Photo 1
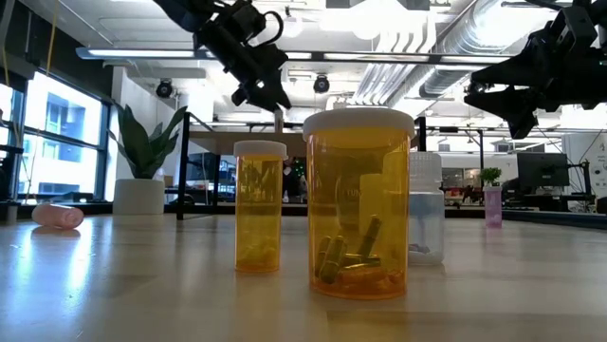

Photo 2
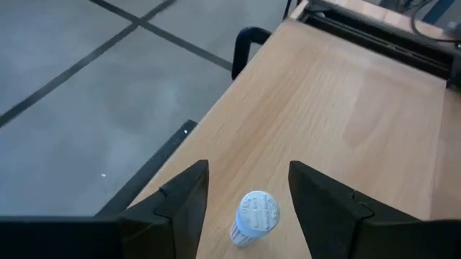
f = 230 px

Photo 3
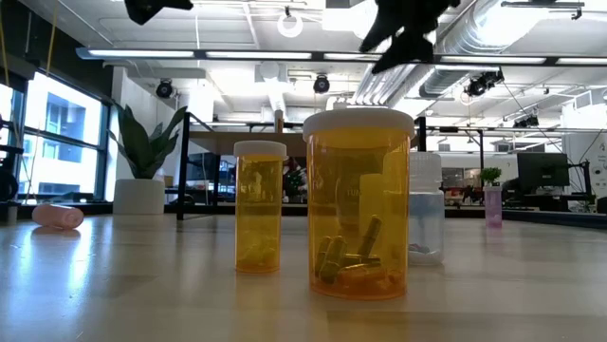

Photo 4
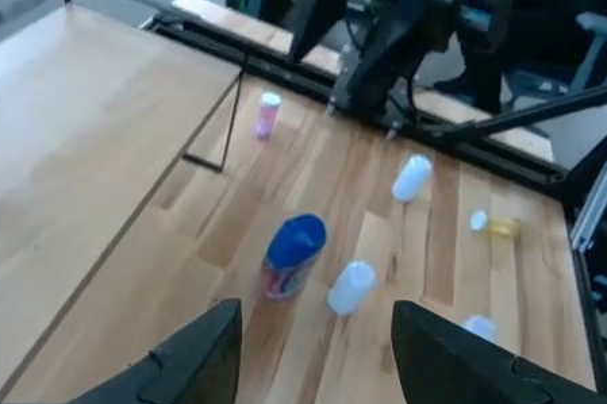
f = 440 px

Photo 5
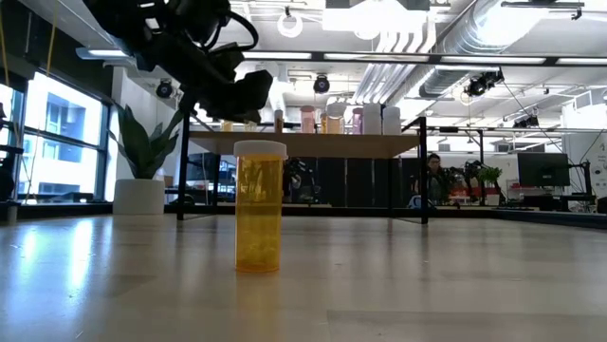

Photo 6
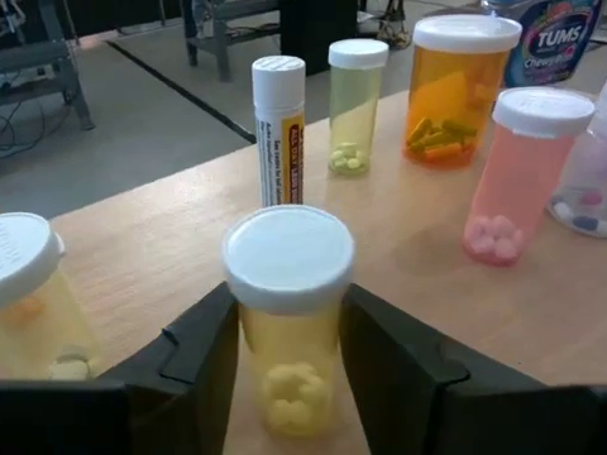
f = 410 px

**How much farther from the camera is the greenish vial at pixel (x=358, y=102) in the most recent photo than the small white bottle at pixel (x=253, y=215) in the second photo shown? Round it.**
10 cm

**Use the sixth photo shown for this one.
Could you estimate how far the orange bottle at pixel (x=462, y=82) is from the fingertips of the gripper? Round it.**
15 cm

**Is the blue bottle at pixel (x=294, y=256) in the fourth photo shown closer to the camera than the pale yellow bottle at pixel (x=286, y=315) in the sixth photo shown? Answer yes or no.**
no

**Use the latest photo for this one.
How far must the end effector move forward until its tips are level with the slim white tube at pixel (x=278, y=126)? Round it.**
6 cm

